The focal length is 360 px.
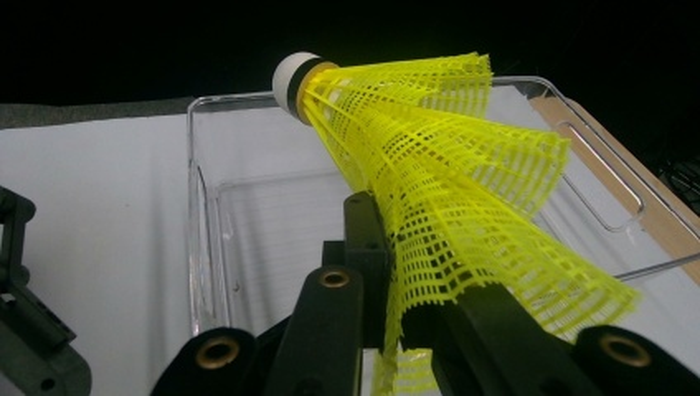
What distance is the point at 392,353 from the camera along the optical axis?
79 mm

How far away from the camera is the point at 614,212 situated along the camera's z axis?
30.7 centimetres

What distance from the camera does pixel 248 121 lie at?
30.5cm

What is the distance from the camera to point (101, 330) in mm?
194

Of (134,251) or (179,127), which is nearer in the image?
(134,251)

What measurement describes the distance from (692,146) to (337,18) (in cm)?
146.0

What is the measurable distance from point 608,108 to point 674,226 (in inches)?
44.28

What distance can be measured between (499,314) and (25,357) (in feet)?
0.396

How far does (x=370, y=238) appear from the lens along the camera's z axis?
81 millimetres

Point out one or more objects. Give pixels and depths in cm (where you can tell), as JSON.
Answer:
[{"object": "shuttlecock", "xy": [430, 180]}, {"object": "tray", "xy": [202, 223], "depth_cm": 24.3}]

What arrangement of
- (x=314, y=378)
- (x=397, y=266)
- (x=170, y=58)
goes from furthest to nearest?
(x=170, y=58)
(x=397, y=266)
(x=314, y=378)

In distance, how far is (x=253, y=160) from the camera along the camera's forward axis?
28.0cm

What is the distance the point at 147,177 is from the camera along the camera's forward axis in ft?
0.845

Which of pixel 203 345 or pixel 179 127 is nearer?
pixel 203 345

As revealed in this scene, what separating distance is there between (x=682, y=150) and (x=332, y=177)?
1682 millimetres

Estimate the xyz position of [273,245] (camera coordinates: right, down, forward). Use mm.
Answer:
(-51, 32, 239)

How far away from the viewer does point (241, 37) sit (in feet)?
2.224

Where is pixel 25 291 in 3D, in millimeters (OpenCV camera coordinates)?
(-100, 29, 110)
